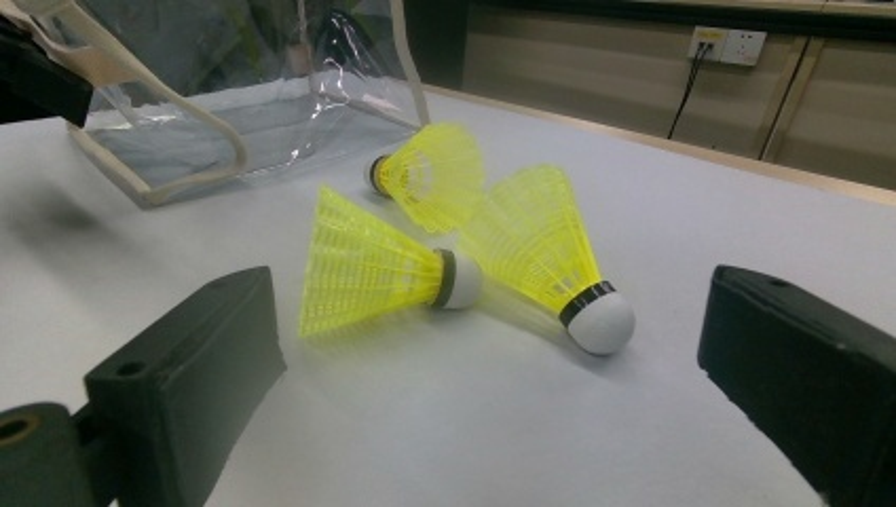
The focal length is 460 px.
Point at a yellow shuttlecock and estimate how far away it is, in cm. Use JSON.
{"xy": [525, 237], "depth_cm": 20.1}
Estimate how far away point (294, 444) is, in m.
0.153
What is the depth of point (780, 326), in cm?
7.4
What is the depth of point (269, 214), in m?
0.290
